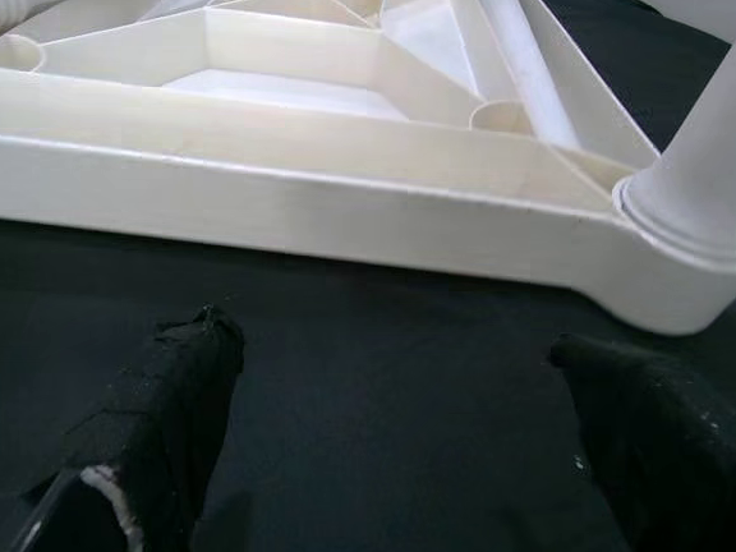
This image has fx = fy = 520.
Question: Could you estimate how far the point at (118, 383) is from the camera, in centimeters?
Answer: Around 6.9 centimeters.

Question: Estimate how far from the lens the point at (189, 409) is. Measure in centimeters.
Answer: Around 7.4 centimeters.

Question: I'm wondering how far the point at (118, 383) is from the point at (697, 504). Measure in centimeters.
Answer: Around 7.5 centimeters.

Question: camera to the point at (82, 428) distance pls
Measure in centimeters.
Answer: Around 6.1 centimeters.

